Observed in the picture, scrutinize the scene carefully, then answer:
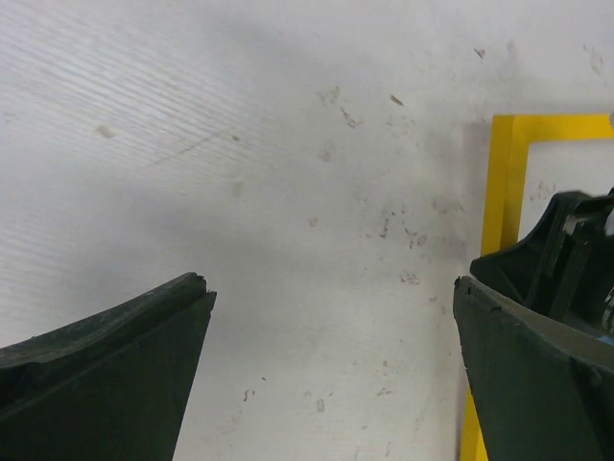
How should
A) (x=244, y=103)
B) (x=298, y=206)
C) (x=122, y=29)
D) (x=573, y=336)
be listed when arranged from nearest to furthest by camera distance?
1. (x=573, y=336)
2. (x=122, y=29)
3. (x=244, y=103)
4. (x=298, y=206)

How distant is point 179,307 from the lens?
126 mm

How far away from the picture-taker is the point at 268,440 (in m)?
0.307

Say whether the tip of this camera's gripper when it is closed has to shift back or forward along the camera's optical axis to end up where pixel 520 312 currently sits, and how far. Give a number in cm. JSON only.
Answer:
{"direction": "back", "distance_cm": 5.0}

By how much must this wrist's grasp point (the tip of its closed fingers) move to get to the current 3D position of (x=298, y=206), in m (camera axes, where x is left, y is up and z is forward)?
(0.013, 0.036, 0.139)

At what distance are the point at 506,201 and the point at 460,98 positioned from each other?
0.299 feet

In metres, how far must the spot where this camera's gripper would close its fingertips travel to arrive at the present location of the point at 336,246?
0.156

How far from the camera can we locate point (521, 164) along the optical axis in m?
0.324

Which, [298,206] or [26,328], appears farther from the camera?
[298,206]

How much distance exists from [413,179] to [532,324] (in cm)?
24.1

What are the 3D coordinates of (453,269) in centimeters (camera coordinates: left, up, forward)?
(-12.9, -3.4, 35.4)

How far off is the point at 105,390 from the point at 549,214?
0.778 ft

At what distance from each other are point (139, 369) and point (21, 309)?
0.566 ft

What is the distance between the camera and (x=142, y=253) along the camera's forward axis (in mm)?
253

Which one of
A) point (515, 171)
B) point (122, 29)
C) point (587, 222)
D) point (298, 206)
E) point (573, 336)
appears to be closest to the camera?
point (573, 336)

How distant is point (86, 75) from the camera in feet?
0.750

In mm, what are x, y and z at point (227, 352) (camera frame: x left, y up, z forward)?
(53, -82, 284)

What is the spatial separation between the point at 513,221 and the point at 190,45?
0.877 feet

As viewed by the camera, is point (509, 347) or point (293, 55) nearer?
point (509, 347)

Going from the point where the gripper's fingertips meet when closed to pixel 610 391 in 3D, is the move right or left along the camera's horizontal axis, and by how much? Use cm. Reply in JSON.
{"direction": "right", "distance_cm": 3.6}

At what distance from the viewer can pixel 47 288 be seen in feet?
0.778

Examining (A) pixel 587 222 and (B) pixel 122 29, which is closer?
(A) pixel 587 222

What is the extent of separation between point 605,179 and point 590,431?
468 mm

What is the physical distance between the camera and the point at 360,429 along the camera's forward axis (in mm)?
341

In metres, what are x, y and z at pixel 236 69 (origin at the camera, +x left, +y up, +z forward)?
(0.042, 0.098, 0.258)

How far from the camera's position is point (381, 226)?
31.7 centimetres

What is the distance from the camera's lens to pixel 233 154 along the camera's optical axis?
0.869 feet
